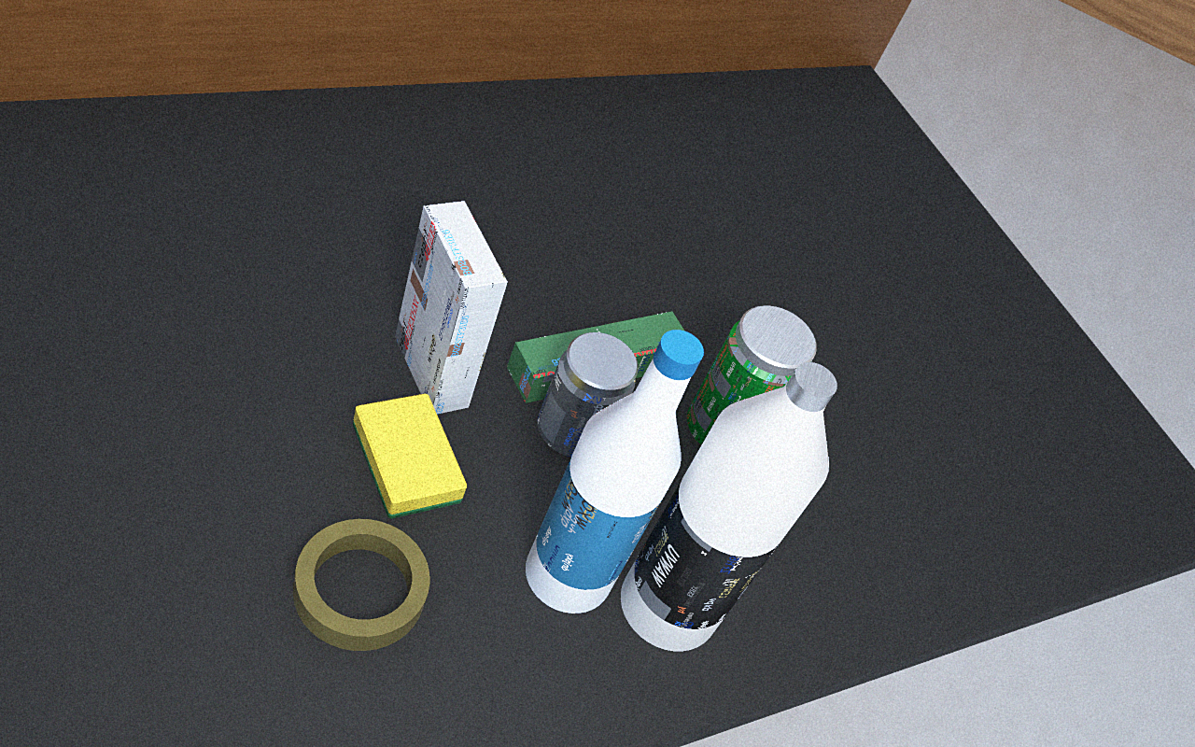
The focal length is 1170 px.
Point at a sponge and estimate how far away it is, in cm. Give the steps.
Position in the image: (408, 456)
Edges: (370, 468), (447, 439)
Span in the image = √((447 − 370)² + (468 − 439)²) = 82 px
Real span ≈ 7.1 cm
Depth = focal length × real span ÷ span in the image = 1170 × 7.1 ÷ 82 = 101.3 cm
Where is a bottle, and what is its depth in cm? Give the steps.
Position in the image: (730, 511)
Edges: (688, 469), (781, 538)
Span in the image = √((781 − 688)² + (538 − 469)²) = 116 px
Real span ≈ 8.3 cm
Depth = focal length × real span ÷ span in the image = 1170 × 8.3 ÷ 116 = 83.7 cm
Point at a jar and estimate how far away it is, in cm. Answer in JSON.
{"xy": [752, 363], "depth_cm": 103.7}
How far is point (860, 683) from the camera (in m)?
1.04
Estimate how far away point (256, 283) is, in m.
1.11
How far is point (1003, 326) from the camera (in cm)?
137.5
